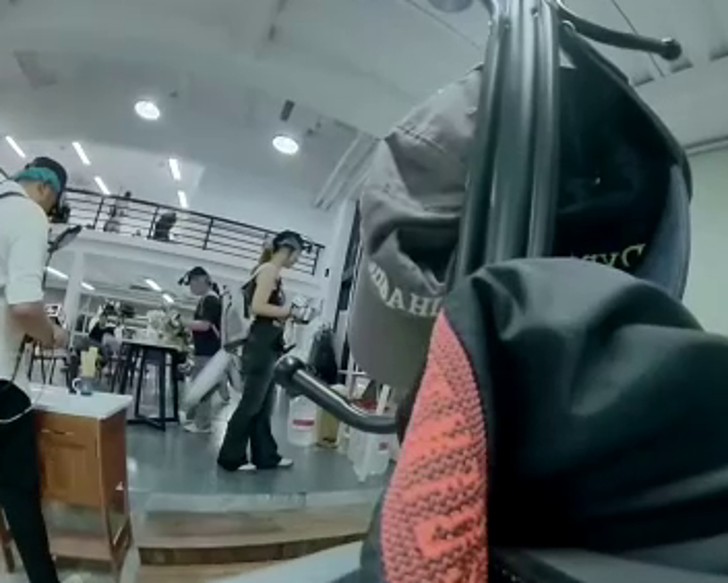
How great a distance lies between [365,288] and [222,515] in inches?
70.53

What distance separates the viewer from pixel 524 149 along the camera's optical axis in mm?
154

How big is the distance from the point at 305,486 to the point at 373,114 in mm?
2450

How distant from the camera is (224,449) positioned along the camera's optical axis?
1.963 m

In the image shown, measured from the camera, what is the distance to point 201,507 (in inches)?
56.99

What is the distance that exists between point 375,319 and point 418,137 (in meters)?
0.139

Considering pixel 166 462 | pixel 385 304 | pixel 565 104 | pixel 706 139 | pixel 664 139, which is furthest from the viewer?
pixel 166 462

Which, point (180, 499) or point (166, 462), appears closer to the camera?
point (180, 499)

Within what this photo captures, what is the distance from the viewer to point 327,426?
2.773 meters

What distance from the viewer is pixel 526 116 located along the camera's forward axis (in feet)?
0.523

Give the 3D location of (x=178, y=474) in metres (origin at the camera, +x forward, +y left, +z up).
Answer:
(1.758, 1.273, -1.080)

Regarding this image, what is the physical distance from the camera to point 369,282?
0.229m

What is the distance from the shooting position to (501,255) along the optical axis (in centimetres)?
14.4

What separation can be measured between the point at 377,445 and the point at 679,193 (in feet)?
7.322

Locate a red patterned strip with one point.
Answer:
(439, 517)

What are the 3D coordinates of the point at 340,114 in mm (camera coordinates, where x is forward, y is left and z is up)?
(2078, 194, 1164)

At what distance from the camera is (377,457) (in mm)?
2017

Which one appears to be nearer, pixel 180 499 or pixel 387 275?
pixel 387 275
